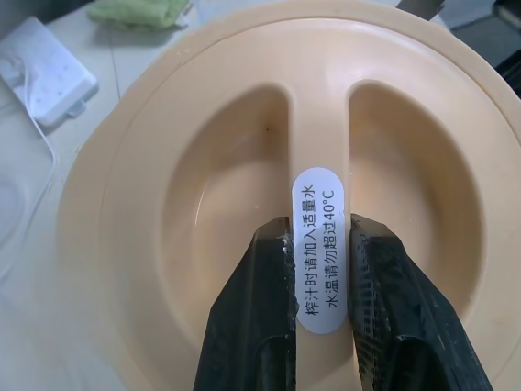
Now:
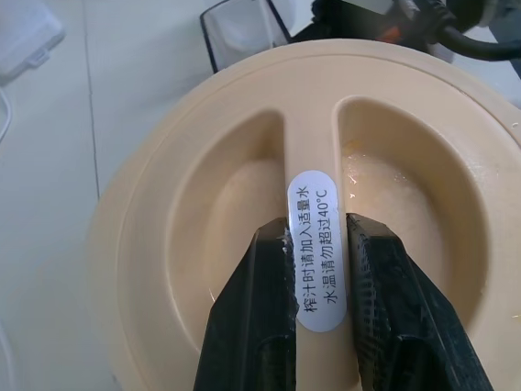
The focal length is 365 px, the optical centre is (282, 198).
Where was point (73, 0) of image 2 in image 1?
[104, 56]
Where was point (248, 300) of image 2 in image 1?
on the gripper
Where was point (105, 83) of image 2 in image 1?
hidden
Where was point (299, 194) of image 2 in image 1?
moved
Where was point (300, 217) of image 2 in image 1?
moved
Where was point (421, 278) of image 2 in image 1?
on the gripper
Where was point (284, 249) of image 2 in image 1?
on the gripper
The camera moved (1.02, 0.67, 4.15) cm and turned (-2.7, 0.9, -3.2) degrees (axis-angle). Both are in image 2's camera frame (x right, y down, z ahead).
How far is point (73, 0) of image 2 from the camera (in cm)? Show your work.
Match in image 1: (104, 56)
Lens distortion: small
Corrected for the turn = (104, 56) rotated by (2.7, -0.9, 3.2) degrees = (102, 24)
Disparity in x = 102 − 73 = 29 px
Pixels from centre = 102 − 282 = -180 px
Depth = (focal length × move right − pixels from centre × move ahead) ÷ disparity = (365 × 1.02 − (-180) × 4.15) ÷ 29 = (372.3 − (-747)) ÷ 29 = 1119.3 ÷ 29 = 38.6 cm
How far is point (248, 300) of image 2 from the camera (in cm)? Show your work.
Match in image 1: it moves with the camera, so can't triangulate
Depth by eye ≈ 6.5 cm
